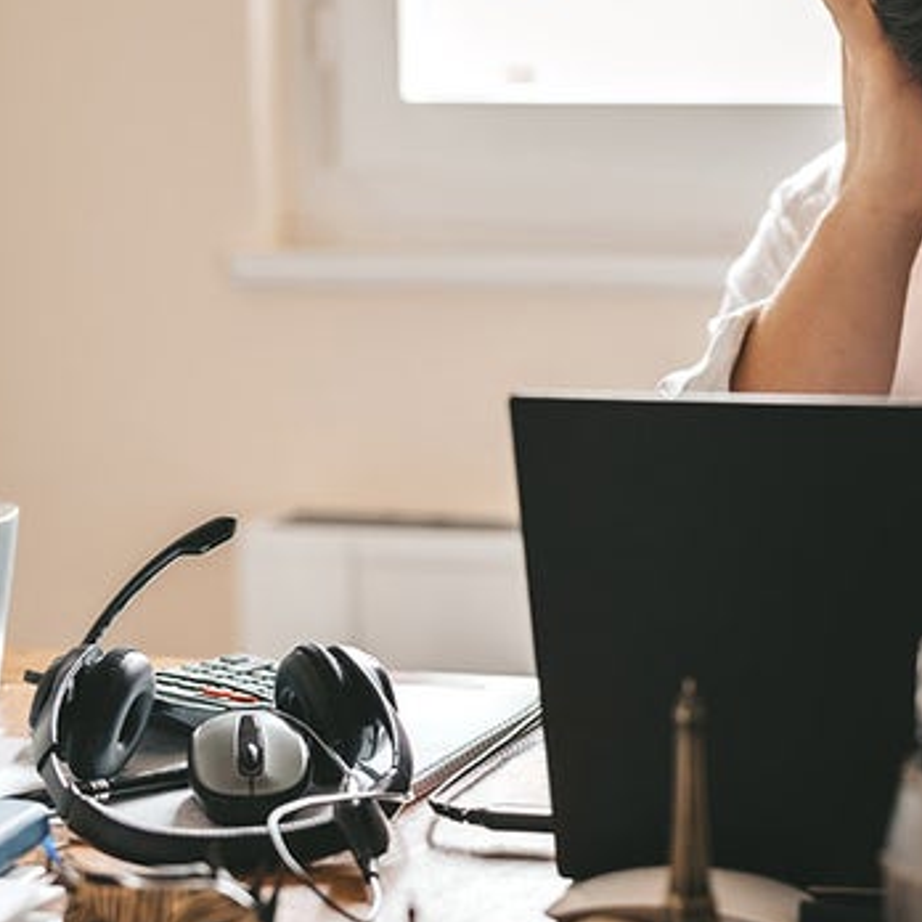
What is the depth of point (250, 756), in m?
1.218
